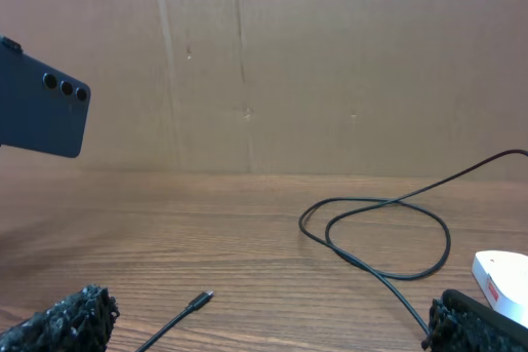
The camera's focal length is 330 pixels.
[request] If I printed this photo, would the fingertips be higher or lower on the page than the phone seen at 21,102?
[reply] In the photo, the fingertips appear lower than the phone seen at 21,102.
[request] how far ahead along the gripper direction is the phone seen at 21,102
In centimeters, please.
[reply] Along the gripper's pointing direction, the phone seen at 21,102 lies ahead of the fingertips by 19.5 cm.
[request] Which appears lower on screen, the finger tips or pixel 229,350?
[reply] In the frame, pixel 229,350 appears lower than the finger tips.
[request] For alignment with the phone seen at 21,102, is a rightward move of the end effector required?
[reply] No
